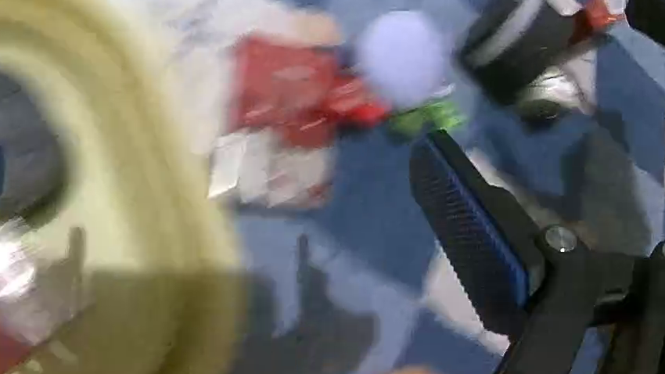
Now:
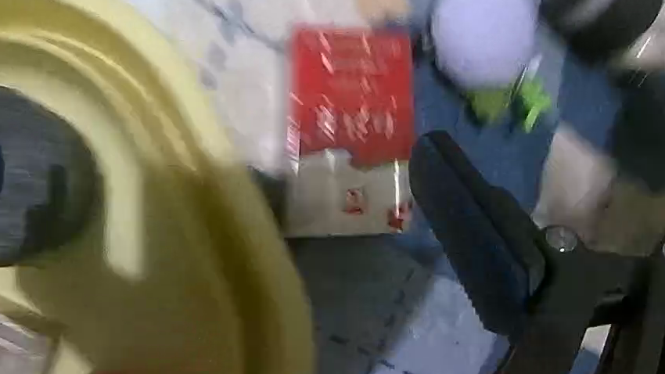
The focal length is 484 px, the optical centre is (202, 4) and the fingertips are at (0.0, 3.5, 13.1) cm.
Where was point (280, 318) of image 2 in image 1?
[214, 281]
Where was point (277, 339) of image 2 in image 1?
[211, 302]
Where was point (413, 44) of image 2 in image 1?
[340, 65]
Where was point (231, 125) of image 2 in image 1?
[184, 115]
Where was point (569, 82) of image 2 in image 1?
[480, 113]
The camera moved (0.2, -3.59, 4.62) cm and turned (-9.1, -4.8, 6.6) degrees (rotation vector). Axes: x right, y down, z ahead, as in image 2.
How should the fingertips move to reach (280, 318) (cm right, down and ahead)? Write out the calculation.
In image 1: (214, 281)
Lens distortion: too large to triangulate
Depth ≈ 14.4 cm
Right of the camera ≈ 2.8 cm
Down from the camera ≈ 11.2 cm
Offset = (right, down, depth) − fingertips = (2.8, 11.2, 14.4) − (0.0, 3.5, 13.1) = (2.8, 7.7, 1.3) cm
Between the fingers? no
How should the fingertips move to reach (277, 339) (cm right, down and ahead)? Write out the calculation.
In image 1: (211, 302)
Lens distortion: too large to triangulate
Depth ≈ 14.3 cm
Right of the camera ≈ 2.7 cm
Down from the camera ≈ 12.1 cm
Offset = (right, down, depth) − fingertips = (2.7, 12.1, 14.3) − (0.0, 3.5, 13.1) = (2.7, 8.6, 1.2) cm
Between the fingers? no
